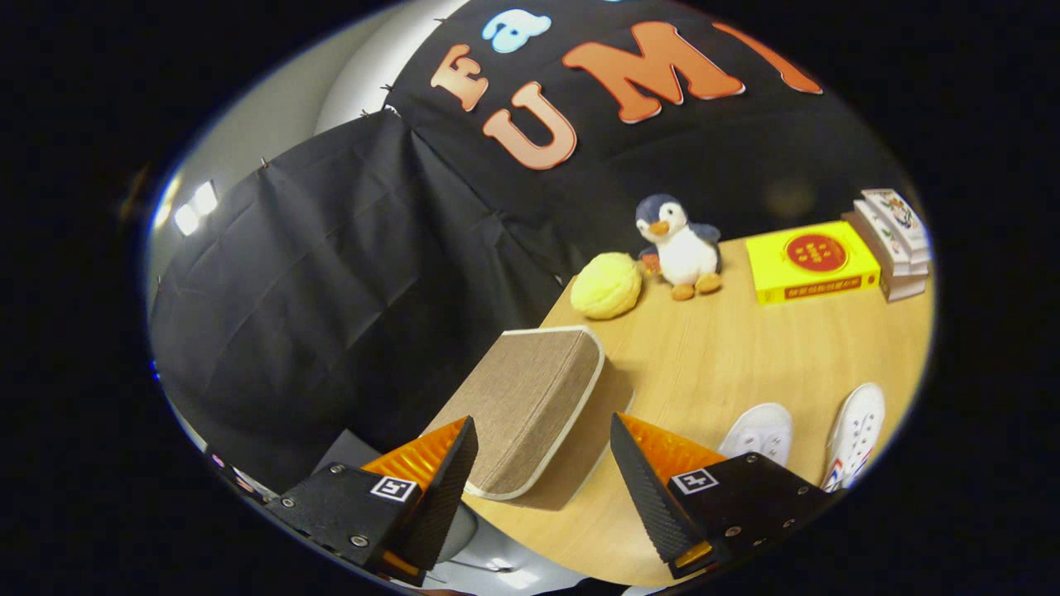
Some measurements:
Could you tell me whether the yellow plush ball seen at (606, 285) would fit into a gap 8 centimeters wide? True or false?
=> false
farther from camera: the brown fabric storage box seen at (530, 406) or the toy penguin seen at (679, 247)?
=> the toy penguin
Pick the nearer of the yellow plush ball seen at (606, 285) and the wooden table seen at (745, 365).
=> the wooden table
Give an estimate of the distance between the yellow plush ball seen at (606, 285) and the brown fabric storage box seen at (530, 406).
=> roughly 35.9 centimeters
